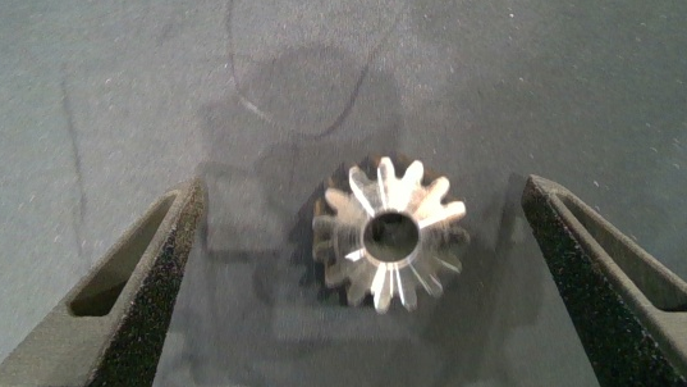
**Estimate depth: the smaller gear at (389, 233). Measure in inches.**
About 4.7 in

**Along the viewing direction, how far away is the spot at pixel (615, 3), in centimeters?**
About 12.8 cm

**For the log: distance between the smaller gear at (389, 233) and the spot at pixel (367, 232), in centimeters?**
About 0.9 cm

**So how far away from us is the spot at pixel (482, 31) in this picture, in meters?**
About 0.127 m

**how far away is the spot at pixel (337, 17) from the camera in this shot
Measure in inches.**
About 4.9 in

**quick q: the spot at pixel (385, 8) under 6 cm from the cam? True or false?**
False

